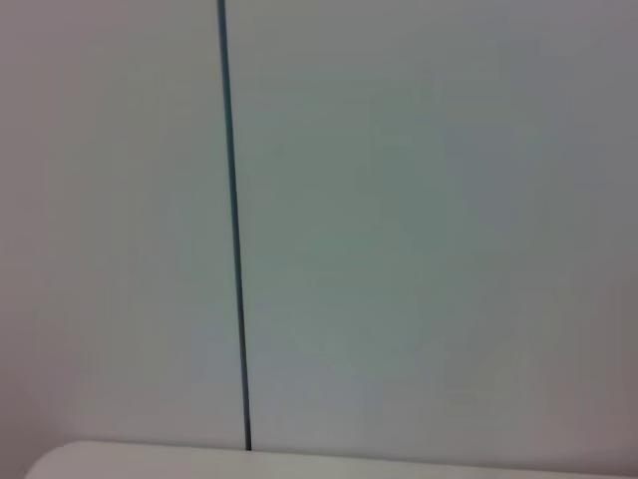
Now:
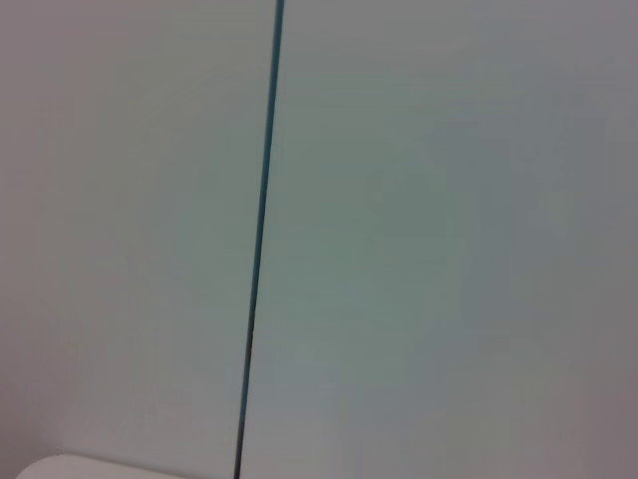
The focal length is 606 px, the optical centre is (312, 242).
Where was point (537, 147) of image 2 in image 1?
[503, 66]
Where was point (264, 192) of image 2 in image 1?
[234, 152]
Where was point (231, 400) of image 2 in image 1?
[234, 365]
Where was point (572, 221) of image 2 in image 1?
[547, 138]
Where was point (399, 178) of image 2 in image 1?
[367, 118]
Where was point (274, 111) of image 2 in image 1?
[231, 66]
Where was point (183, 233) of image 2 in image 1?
[160, 205]
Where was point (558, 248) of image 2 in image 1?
[537, 168]
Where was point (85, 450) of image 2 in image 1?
[98, 433]
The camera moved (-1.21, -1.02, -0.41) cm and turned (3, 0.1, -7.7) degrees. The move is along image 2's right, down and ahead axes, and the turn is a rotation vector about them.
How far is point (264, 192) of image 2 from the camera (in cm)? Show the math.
In image 1: (234, 152)
Lens distortion: small
Without the rotation = (234, 152) rotated by (-3, -0.1, 7.7) degrees = (244, 174)
Parallax in x = 244 - 264 = -20 px
Pixels from centre = 244 - 312 = -68 px
Depth = (focal length * move right - pixels from centre * move ahead) / parallax = (606 * (-1.21) - (-68) * (-0.41)) / (-20) = (-733.26 - 27.88) / (-20) = -761.14 / (-20) = 38.1 cm
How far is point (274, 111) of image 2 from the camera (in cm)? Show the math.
In image 1: (231, 66)
Lens distortion: small
Without the rotation = (231, 66) rotated by (-3, -0.1, 7.7) degrees = (253, 91)
Parallax in x = 253 - 274 = -21 px
Pixels from centre = 253 - 312 = -59 px
Depth = (focal length * move right - pixels from centre * move ahead) / parallax = (606 * (-1.21) - (-59) * (-0.41)) / (-21) = (-733.26 - 24.19) / (-21) = -757.45 / (-21) = 36.1 cm
